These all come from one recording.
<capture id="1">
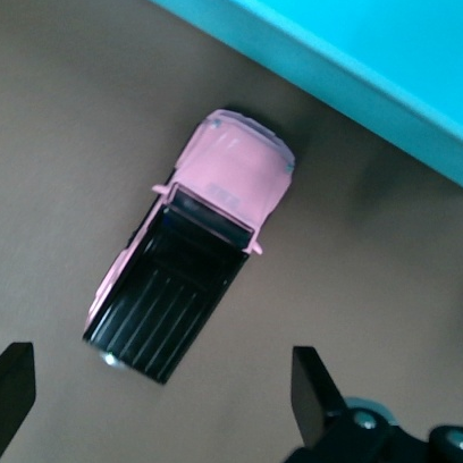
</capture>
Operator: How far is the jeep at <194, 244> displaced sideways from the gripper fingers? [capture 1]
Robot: 1.1 cm right
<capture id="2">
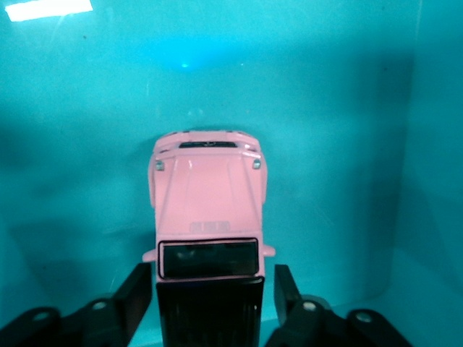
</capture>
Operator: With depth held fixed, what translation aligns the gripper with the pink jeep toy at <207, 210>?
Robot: 0.0 cm left, 5.0 cm up
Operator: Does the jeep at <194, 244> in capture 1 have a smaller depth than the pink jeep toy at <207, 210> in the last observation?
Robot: no
